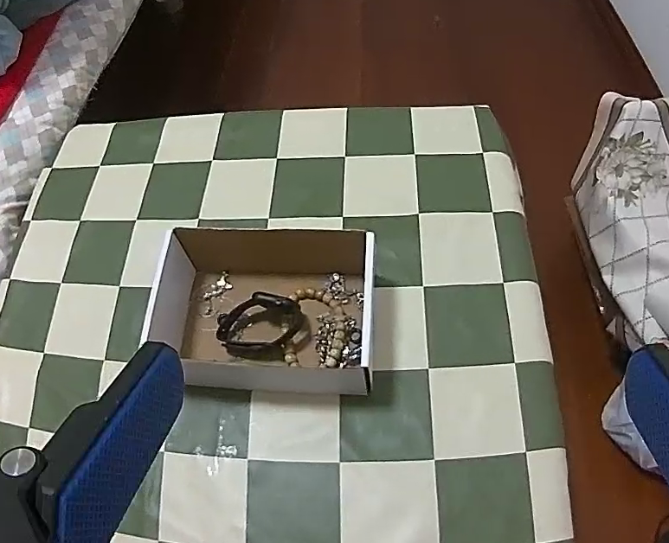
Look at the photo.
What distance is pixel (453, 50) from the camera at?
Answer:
Roughly 133 centimeters.
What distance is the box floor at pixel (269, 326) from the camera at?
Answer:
Roughly 49 centimeters.
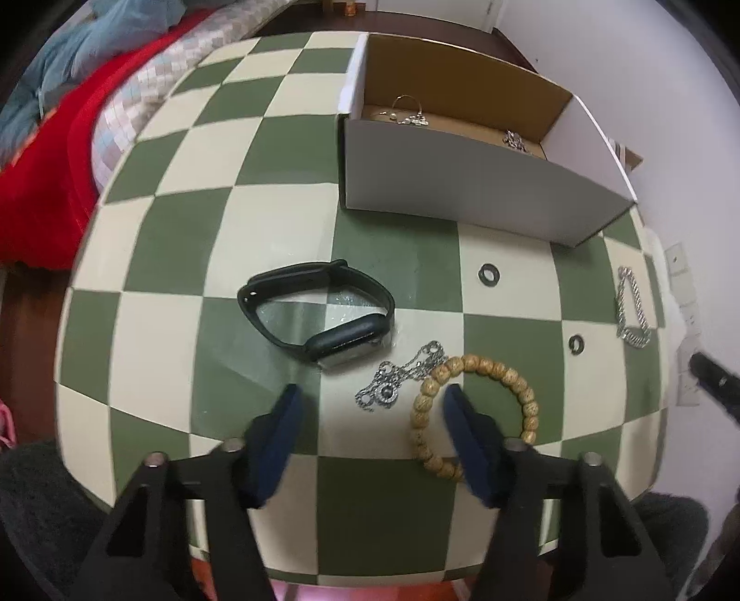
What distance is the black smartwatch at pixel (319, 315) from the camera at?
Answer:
Roughly 15 centimeters.
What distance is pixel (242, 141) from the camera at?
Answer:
Roughly 18 centimeters.
